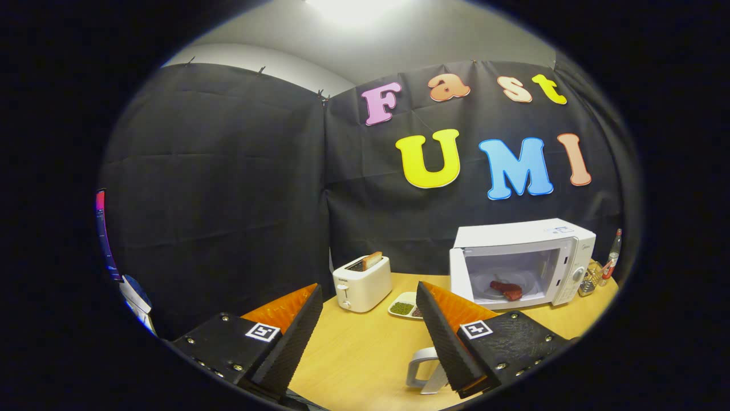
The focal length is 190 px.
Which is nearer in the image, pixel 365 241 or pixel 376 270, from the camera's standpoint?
pixel 376 270

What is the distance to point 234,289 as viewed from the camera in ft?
1.790

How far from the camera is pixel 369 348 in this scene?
0.336 m

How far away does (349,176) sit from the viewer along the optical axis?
982 millimetres

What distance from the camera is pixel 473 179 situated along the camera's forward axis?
2.370 ft

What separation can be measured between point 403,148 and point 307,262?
80.5cm

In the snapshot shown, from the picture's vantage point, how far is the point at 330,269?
99.1 cm

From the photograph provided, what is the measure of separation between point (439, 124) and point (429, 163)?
24.9 centimetres

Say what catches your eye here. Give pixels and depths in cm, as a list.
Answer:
- toaster [362,283]: 48.4 cm

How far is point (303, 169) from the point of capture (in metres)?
0.887

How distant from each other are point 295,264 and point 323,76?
2.304 m

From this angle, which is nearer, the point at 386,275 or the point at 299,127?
the point at 386,275

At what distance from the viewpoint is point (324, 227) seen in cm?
96.3

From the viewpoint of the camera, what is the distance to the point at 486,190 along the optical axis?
0.694 m

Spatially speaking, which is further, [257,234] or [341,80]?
[341,80]

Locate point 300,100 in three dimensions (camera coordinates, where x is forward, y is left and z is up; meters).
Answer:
(0.863, 0.417, 0.765)

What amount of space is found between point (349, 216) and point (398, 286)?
482 millimetres

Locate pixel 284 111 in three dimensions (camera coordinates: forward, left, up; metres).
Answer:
(0.783, 0.461, 0.622)
